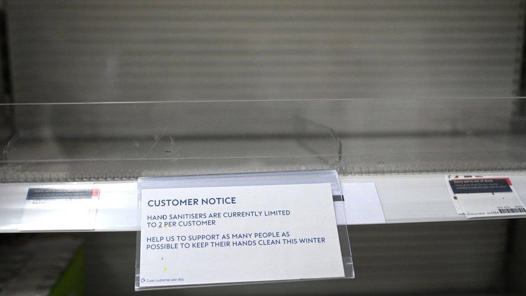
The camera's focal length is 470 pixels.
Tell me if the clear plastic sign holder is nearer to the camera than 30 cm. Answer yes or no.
No

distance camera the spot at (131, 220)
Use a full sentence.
From the lens, the spot at (131, 220) is about 34.8 cm away.

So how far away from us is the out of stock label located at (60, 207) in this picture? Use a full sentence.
Seen from the camera, the out of stock label located at (60, 207) lies at a depth of 35.4 cm.

